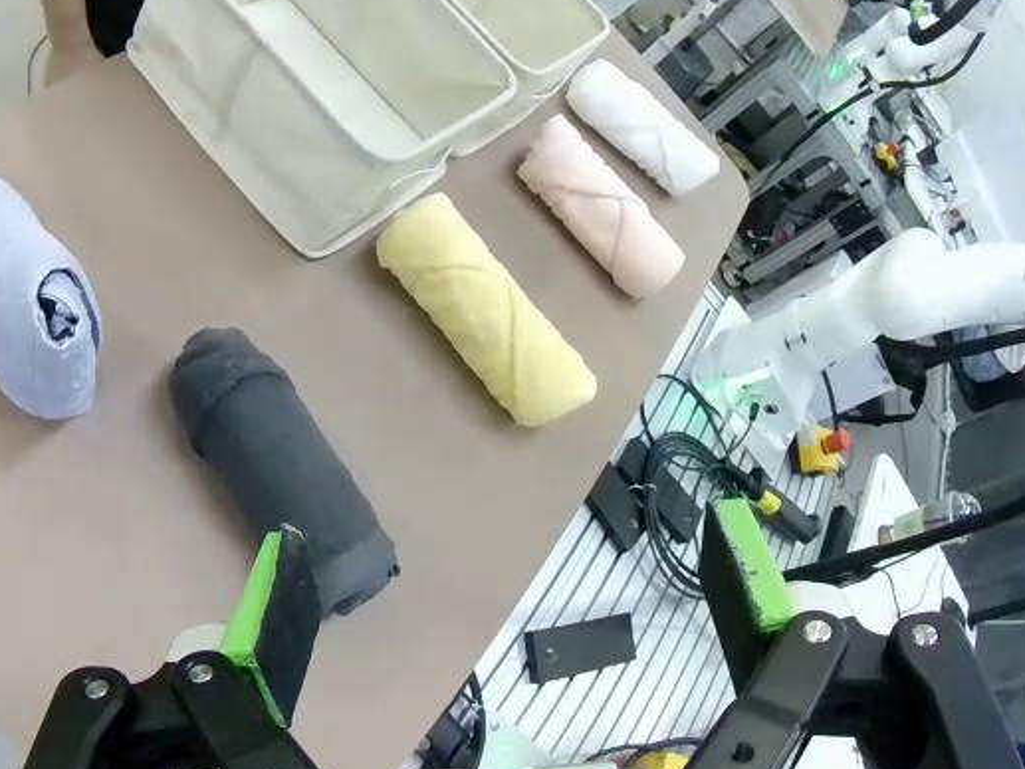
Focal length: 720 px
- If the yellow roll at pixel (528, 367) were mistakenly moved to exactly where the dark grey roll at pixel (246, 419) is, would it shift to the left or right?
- Left
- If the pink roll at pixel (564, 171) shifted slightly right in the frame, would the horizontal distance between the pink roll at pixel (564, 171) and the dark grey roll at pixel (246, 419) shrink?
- No
